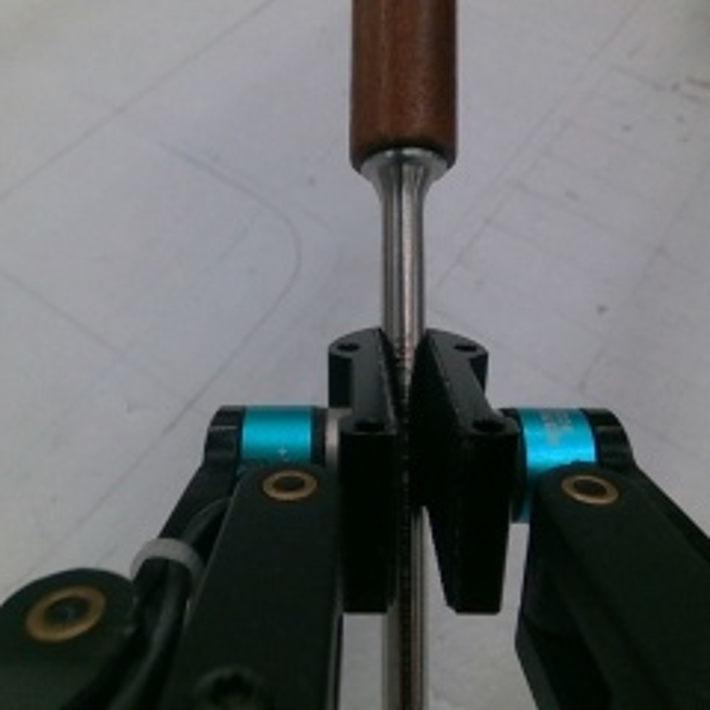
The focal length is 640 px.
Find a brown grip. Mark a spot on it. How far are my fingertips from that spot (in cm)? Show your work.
Where the fingertips would meet: pixel (395, 397), depth ≈ 11.4 cm
Brown grip: pixel (403, 96), depth ≈ 9.6 cm
Forward = object depth - fingertip depth = 9.6 - 11.4 = -1.8 cm
Right of the fingertips ≈ 0.0 cm
Down from the fingertips ≈ -4.6 cm
Distance = √(forward² + right² + down²) = √((-1.8)² + 0.0² + (-4.6)²) = 4.9 cm
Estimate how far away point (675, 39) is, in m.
0.255
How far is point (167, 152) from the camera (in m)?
0.218
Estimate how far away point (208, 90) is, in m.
0.235
